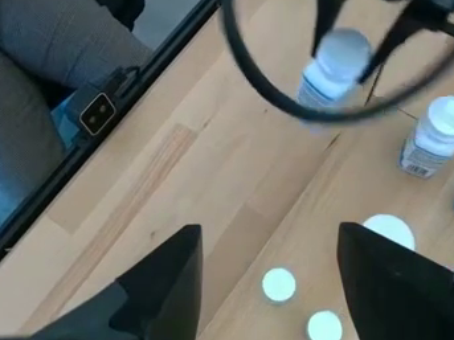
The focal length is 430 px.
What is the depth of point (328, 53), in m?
0.321
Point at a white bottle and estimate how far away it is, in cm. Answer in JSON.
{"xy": [449, 121], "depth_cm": 35.9}
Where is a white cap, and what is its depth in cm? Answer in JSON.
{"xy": [387, 224], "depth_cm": 35.0}
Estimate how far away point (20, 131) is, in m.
0.598
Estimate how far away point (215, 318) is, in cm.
39.7
